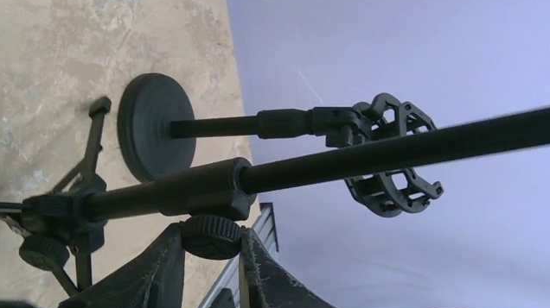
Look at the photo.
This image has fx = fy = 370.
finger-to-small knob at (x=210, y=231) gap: 24 millimetres
